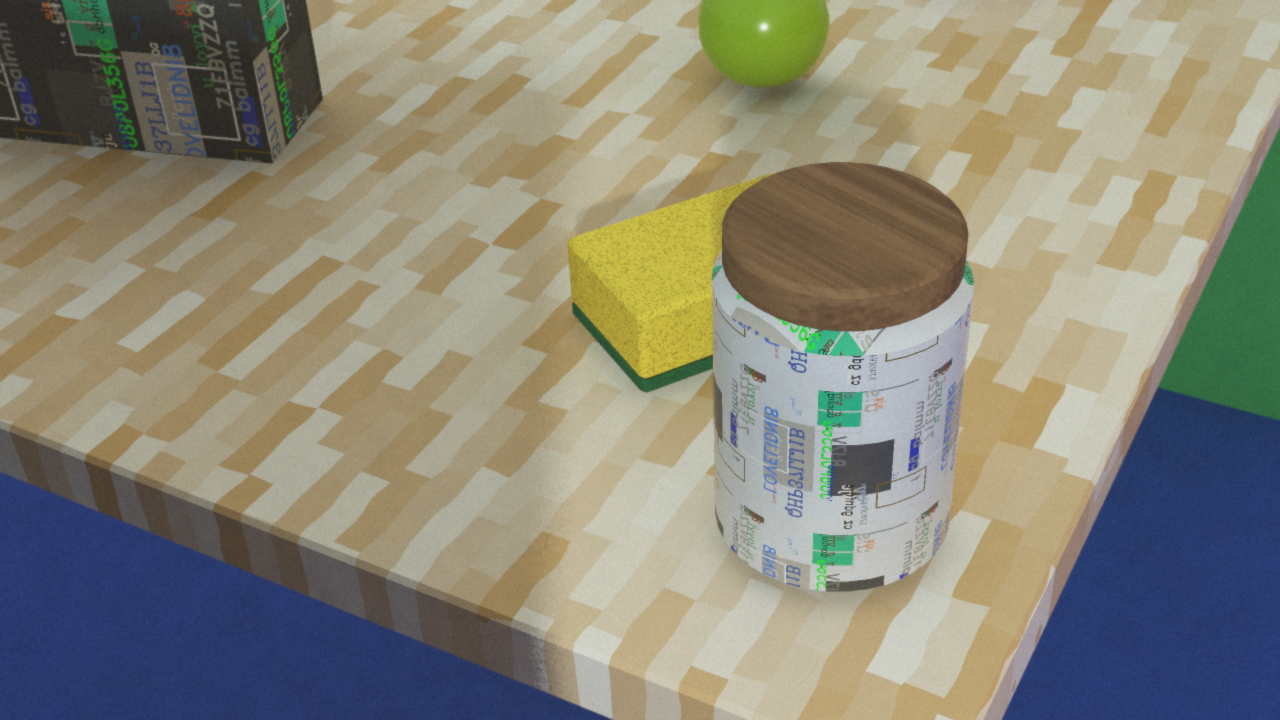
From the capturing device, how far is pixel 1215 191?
72.9cm

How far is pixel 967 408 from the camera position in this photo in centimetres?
61.8

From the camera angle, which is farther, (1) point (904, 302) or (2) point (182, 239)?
(2) point (182, 239)

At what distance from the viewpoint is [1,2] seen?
75.7 cm

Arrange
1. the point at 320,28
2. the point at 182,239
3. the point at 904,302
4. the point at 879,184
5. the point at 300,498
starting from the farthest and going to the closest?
the point at 320,28
the point at 182,239
the point at 300,498
the point at 879,184
the point at 904,302

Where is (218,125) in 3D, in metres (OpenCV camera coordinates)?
(-0.195, -0.109, 0.771)

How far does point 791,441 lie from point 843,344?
40 millimetres

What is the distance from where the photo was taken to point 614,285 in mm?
626

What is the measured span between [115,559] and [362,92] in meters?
1.08

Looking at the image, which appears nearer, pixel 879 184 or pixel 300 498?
pixel 879 184

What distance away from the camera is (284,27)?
2.533 feet

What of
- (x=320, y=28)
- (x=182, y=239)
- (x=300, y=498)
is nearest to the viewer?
(x=300, y=498)

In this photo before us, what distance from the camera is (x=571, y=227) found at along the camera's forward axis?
2.379ft

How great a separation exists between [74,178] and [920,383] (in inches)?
17.95

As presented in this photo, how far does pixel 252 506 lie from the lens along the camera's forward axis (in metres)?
0.59

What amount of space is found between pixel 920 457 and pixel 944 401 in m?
0.02

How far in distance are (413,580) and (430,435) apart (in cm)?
7.5

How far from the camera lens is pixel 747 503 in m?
0.53

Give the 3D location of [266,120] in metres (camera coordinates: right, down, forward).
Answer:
(-0.172, -0.110, 0.765)

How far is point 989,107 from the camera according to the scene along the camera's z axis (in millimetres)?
795

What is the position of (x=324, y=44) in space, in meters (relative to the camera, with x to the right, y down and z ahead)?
(-0.166, -0.166, 0.873)

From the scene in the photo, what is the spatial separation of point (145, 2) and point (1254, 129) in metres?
0.51

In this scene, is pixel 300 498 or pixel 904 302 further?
pixel 300 498
